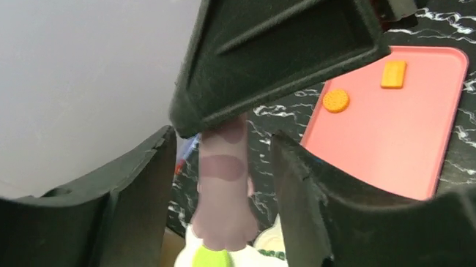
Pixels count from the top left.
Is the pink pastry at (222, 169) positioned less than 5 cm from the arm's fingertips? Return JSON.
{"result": true}

